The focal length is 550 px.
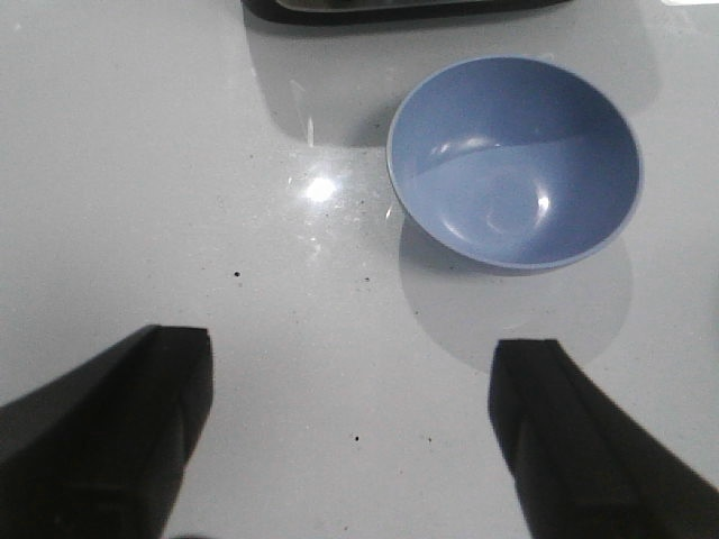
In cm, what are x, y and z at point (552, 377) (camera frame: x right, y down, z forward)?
(3.2, 2.3, 9.4)

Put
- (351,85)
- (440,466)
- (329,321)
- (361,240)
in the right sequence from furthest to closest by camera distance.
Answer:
(351,85) → (361,240) → (329,321) → (440,466)

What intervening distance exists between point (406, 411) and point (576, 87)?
207 mm

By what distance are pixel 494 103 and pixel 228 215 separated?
18.0 cm

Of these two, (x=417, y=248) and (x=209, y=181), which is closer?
(x=417, y=248)

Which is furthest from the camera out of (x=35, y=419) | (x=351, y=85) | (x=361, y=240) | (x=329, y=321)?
(x=351, y=85)

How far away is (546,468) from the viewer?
79 mm

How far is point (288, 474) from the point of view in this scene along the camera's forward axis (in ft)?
0.928

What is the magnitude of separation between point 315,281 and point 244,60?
0.180 metres

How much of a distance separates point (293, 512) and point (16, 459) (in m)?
0.235

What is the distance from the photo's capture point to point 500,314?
0.315 metres

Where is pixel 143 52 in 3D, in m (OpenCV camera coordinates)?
(-0.158, -0.140, 0.404)

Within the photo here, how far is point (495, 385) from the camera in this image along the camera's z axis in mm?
104

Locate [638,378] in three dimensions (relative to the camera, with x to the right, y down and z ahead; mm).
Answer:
(149, 72, 298)

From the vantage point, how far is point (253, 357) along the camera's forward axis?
1.010ft

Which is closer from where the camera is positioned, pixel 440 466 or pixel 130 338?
pixel 130 338

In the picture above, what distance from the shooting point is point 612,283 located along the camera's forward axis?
1.056 ft

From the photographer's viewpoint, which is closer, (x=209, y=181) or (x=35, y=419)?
(x=35, y=419)

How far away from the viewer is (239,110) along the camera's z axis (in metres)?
0.380

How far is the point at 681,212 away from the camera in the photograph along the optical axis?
340 mm

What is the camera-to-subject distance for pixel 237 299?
0.322 meters

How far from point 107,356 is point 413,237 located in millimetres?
256

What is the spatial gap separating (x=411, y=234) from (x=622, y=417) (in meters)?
0.257
